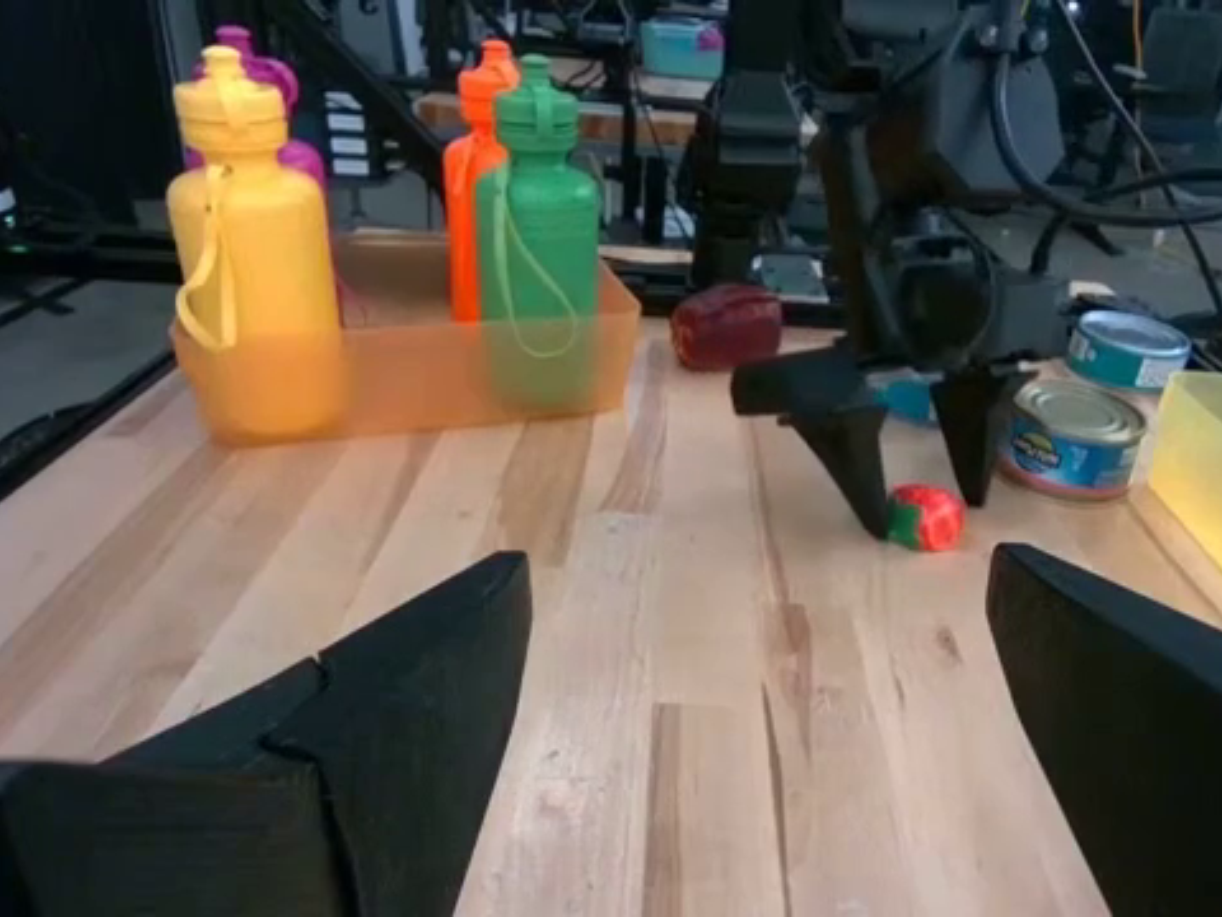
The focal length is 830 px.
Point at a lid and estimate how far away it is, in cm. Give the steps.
Position in the image: (538, 113)
Opposite edges: (495, 103), (579, 103)
Span in pixels = 579 - 495 = 84 px
Real span ~ 4.6 cm
Distance = focal length * real span / span in pixels = 830 * 4.6 / 84 = 45.5 cm
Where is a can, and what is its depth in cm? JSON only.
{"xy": [1070, 449], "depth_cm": 46.0}
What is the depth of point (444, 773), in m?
0.080
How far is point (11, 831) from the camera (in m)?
0.036
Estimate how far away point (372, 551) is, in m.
0.387
